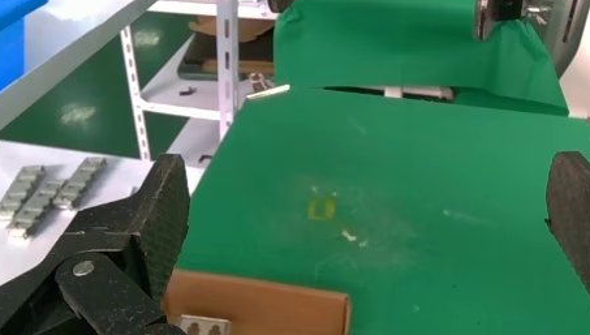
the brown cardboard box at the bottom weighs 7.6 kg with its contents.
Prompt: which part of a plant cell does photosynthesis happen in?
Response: the chloroplast

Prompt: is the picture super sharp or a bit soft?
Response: a bit soft

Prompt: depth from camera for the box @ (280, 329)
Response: roughly 55.3 centimetres

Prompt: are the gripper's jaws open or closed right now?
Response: they're open, with a wide gap between them.

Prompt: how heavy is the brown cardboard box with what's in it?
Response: it weighs 7.6 kg with its contents.

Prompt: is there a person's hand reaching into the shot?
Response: no, there's no hand in view.

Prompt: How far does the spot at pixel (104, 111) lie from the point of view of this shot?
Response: roughly 230.8 centimetres

